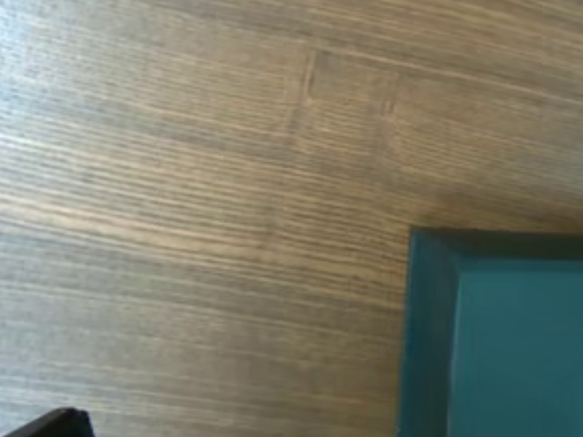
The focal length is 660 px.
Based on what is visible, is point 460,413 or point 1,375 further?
point 1,375

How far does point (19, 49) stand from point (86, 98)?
1.19 inches

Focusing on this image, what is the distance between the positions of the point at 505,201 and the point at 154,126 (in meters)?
0.15

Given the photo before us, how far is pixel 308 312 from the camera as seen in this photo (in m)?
0.29

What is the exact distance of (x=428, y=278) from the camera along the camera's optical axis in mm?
252

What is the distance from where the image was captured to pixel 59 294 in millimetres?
290

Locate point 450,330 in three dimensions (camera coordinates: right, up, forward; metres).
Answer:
(0.053, -0.038, 0.214)

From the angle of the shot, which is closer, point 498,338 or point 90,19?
point 498,338

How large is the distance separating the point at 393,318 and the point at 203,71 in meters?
0.13

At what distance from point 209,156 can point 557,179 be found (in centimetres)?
15.4

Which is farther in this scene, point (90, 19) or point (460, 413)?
point (90, 19)

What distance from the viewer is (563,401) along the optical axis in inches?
8.37

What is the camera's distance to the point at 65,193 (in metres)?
0.29

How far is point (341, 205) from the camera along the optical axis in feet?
0.94

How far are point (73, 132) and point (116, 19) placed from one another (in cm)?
4.8

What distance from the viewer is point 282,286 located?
0.29 m

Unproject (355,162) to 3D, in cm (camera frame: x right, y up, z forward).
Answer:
(2.8, 2.4, 28.4)

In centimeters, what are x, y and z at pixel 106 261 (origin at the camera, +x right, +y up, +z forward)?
(-7.4, -1.8, 28.9)

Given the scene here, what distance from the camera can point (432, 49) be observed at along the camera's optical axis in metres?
0.28

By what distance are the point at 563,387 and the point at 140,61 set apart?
0.20m

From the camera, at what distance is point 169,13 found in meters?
0.28
